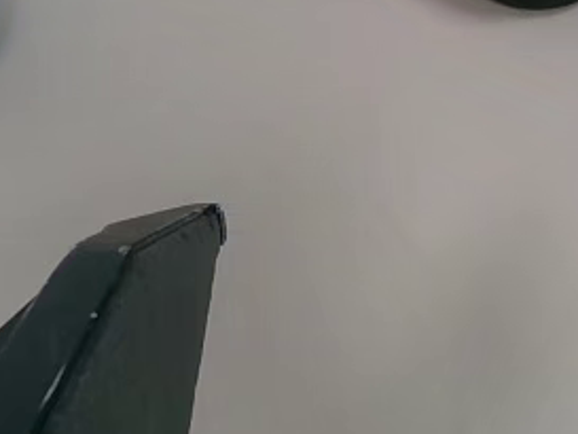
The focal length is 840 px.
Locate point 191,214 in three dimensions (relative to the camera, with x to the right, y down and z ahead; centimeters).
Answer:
(-1.1, 0.0, 10.0)

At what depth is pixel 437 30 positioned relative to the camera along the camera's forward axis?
27.1 centimetres

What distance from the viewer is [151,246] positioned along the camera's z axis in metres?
0.084

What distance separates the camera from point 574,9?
0.274 meters

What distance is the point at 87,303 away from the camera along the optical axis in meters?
0.074

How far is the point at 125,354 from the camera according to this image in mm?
75

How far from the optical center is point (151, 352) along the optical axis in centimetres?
8.1

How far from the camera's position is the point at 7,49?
0.877 ft

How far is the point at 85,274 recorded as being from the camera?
0.078 m

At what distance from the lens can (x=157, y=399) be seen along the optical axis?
83mm
